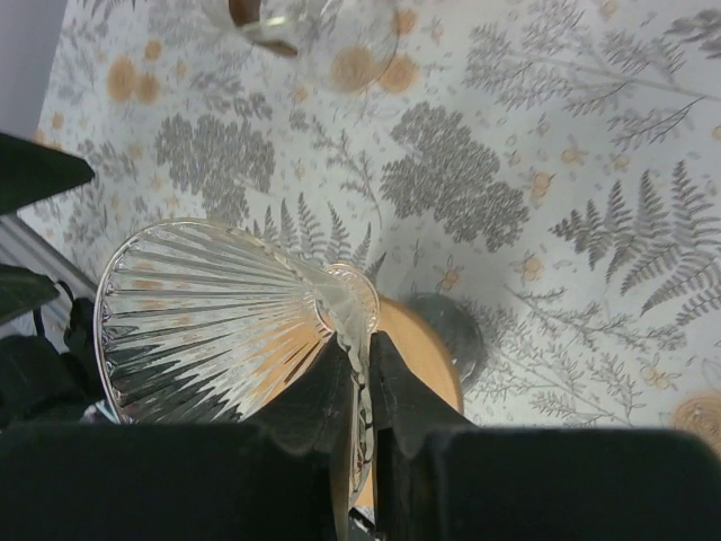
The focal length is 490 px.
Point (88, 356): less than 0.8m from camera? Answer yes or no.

yes

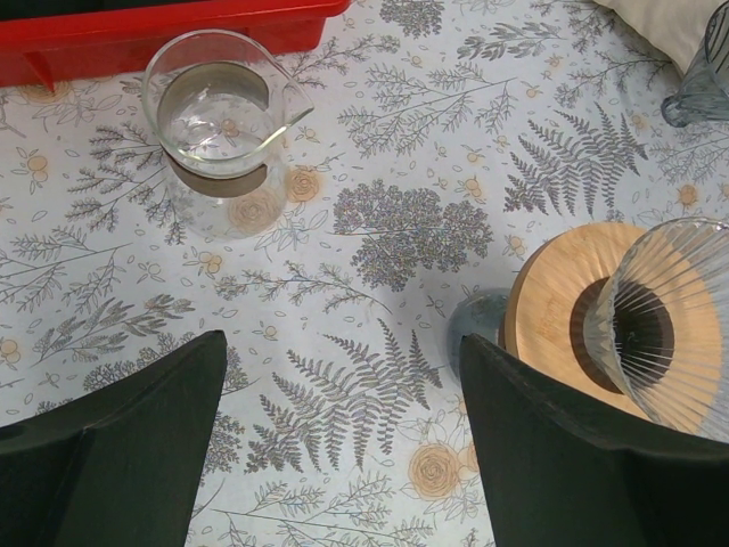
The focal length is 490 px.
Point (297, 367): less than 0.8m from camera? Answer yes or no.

yes

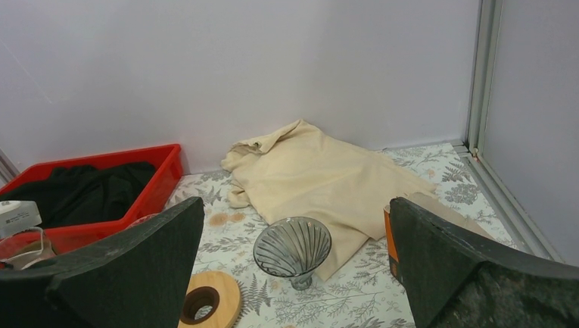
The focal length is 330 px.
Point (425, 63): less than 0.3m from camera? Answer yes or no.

no

